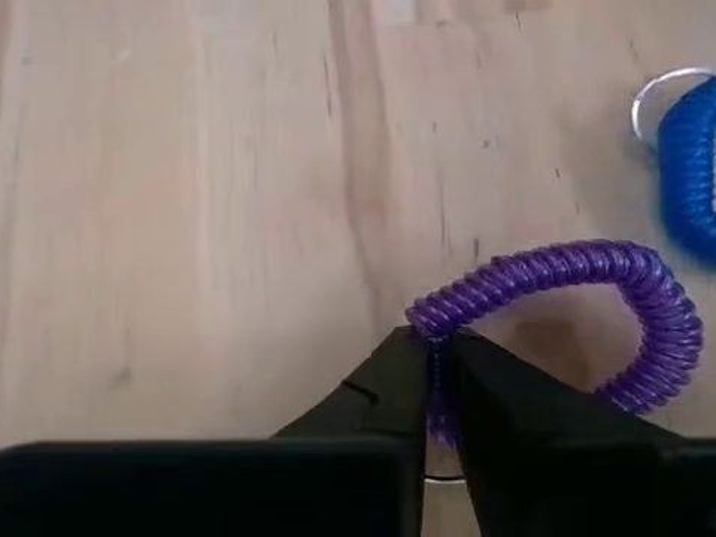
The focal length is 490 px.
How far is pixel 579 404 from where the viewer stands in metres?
0.064

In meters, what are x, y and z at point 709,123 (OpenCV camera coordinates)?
(0.081, -0.034, 0.108)

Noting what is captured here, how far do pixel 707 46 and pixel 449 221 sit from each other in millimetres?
86

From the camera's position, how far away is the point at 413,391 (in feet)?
0.233

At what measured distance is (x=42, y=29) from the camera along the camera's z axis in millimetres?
150

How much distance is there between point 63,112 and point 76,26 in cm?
3.0

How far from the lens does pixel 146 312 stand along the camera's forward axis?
12.1cm

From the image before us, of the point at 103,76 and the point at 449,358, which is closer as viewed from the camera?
the point at 449,358

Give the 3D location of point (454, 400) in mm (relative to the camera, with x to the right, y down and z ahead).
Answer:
(19, 25, 92)

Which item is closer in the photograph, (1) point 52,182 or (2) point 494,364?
(2) point 494,364

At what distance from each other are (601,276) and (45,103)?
15.6 cm

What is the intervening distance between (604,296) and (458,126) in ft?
0.185

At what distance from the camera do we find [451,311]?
9.3cm

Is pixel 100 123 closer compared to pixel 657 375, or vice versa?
pixel 657 375

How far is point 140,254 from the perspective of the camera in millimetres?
126

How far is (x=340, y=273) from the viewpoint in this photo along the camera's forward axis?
119 mm

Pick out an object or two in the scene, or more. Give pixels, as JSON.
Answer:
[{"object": "purple coil ring", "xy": [573, 300]}]

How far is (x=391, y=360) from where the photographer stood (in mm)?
83
